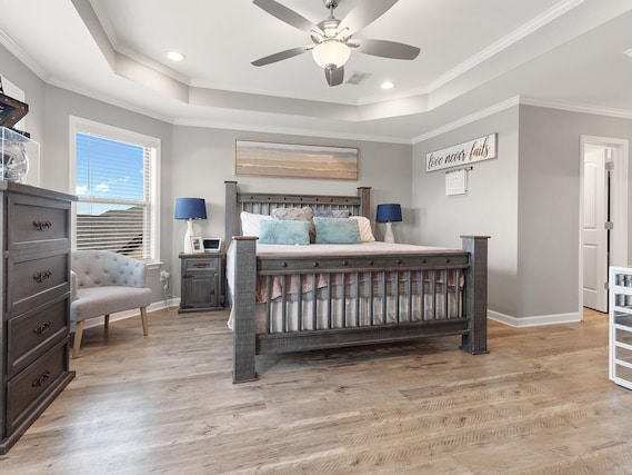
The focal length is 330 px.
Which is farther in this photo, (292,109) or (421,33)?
(292,109)

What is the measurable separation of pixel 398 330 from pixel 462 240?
0.97m

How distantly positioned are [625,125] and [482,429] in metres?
4.25

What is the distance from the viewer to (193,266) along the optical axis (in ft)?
13.0

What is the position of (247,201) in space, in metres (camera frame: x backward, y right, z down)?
(-4.40, -0.95, -0.48)

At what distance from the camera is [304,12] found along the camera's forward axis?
2.51 meters

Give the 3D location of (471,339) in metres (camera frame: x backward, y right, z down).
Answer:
(-2.77, 1.29, 0.85)

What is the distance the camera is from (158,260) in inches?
160

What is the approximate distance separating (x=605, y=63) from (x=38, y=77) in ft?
16.3

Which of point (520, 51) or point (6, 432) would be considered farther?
point (520, 51)

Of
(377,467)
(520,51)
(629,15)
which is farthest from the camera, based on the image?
(520,51)

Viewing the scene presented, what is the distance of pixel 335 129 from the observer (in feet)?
15.4

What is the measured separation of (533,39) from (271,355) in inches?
131

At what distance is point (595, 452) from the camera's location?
5.19 ft

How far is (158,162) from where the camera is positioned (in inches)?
160

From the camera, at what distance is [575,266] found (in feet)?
12.5

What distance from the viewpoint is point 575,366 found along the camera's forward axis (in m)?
2.56

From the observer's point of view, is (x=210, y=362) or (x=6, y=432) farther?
(x=210, y=362)

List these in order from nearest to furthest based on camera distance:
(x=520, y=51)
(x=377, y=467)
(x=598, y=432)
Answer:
(x=377, y=467)
(x=598, y=432)
(x=520, y=51)

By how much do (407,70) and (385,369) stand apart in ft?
9.82

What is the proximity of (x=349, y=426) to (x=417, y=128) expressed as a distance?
13.5 ft

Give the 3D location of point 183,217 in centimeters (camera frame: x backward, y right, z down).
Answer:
(-396, -164, -25)

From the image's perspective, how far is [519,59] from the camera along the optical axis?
111 inches
